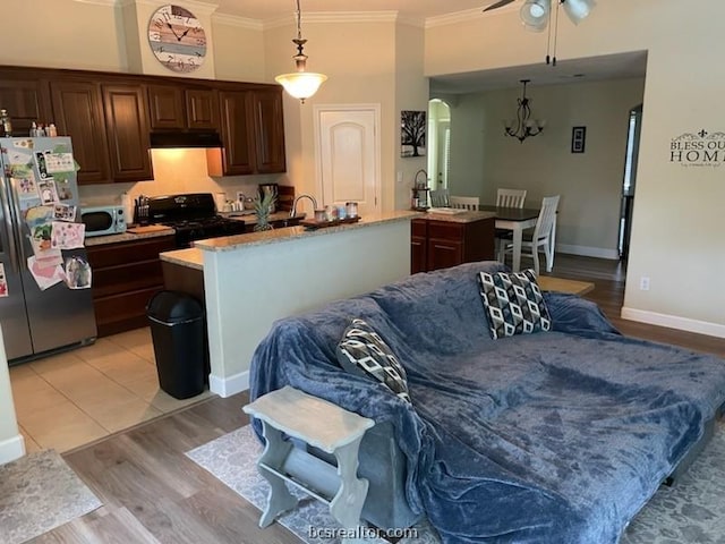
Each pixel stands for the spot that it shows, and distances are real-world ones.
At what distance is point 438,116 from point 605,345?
718cm

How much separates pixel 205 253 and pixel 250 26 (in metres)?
3.82

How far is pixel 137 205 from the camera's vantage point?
207 inches

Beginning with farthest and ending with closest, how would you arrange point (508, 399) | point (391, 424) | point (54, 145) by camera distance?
point (54, 145), point (508, 399), point (391, 424)

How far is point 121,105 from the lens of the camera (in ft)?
15.9

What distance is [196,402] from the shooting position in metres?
3.55

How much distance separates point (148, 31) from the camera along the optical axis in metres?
5.04

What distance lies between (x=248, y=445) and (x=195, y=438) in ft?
1.15

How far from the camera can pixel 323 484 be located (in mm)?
2246

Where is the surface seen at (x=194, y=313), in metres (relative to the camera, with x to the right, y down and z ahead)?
(-1.11, 0.27, 3.51)

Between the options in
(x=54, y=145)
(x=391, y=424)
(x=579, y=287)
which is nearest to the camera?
(x=391, y=424)

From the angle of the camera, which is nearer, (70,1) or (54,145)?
(54,145)

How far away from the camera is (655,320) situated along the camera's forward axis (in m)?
4.93

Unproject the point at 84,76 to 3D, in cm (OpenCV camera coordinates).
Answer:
(-240, -169, 457)

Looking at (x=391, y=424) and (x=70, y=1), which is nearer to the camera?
(x=391, y=424)

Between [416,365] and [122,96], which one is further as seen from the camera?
[122,96]

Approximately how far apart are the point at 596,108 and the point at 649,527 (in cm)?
658

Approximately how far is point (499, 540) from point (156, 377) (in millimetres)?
2817

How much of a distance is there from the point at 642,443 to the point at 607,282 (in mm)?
4573

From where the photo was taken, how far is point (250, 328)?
3650 mm

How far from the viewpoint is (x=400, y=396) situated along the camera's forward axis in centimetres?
234

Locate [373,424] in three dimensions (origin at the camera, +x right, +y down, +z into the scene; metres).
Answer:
(0.04, 0.58, 2.04)

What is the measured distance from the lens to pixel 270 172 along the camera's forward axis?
20.6 feet
